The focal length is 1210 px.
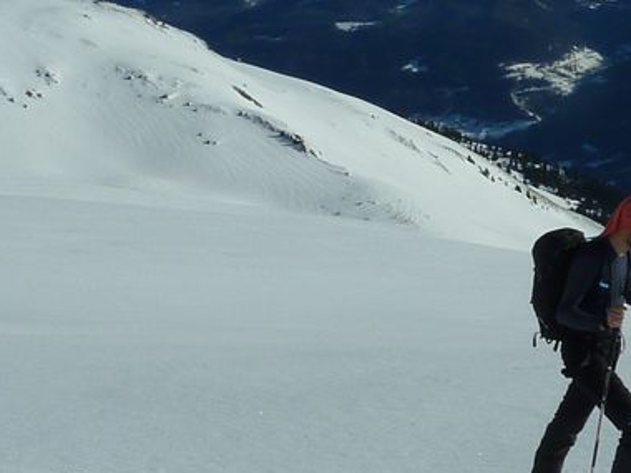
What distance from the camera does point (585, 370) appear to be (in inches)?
378

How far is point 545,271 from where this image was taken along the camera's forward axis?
9547 millimetres

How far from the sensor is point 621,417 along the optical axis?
967cm

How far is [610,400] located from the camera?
31.8 ft

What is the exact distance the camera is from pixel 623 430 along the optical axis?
970cm
